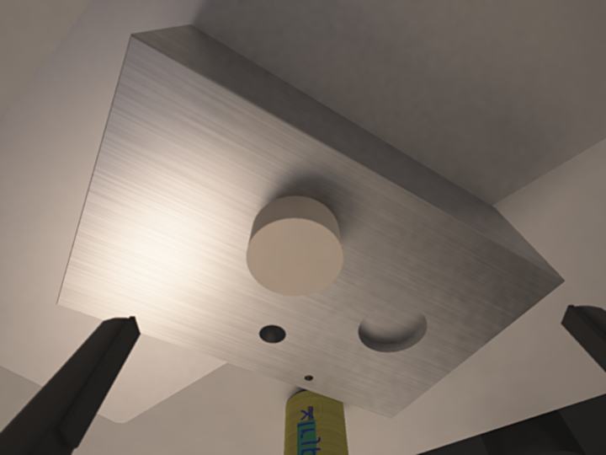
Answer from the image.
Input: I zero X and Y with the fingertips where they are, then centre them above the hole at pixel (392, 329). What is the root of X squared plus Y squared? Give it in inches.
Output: about 3 inches
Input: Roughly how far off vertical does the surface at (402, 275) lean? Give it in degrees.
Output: about 90 degrees
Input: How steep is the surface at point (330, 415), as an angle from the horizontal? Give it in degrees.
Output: about 90 degrees
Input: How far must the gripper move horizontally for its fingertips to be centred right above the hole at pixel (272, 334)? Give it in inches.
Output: about 3 inches
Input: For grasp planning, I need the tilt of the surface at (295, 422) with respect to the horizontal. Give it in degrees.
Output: about 90 degrees
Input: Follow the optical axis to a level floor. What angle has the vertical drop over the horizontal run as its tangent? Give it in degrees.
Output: about 58 degrees
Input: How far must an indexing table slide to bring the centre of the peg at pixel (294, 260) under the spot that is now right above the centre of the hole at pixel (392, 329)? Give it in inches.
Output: about 3 inches
